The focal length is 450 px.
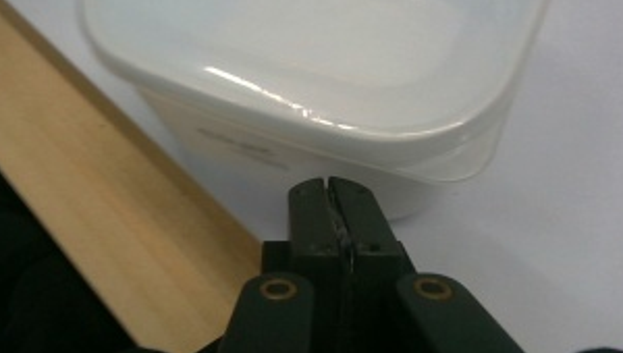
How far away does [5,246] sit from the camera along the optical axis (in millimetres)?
254

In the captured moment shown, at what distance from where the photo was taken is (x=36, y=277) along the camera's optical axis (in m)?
0.243

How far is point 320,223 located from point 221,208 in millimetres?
82

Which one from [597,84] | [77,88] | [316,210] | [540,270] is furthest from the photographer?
[77,88]

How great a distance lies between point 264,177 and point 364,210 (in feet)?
0.250

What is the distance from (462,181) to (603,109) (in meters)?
0.057

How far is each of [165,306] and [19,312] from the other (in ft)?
0.435

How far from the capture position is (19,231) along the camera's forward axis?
259mm

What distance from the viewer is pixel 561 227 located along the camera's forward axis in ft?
0.483

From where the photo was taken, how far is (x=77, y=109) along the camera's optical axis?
0.202 meters

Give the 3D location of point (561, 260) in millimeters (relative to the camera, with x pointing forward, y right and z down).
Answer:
(143, 78, 26)

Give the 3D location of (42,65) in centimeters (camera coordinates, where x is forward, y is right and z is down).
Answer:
(21.5, -13.2, -5.4)

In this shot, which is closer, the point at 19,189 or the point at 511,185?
the point at 511,185

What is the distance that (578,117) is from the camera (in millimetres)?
162

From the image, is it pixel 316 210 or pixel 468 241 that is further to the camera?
pixel 468 241

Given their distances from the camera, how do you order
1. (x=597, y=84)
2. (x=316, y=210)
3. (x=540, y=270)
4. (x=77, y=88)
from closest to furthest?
1. (x=316, y=210)
2. (x=540, y=270)
3. (x=597, y=84)
4. (x=77, y=88)

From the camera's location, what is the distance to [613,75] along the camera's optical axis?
168mm

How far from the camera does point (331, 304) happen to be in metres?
0.079

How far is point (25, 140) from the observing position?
7.81 inches

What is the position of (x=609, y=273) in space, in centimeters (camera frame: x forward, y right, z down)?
(14.0, 9.0, 2.9)

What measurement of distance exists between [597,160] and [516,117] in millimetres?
29
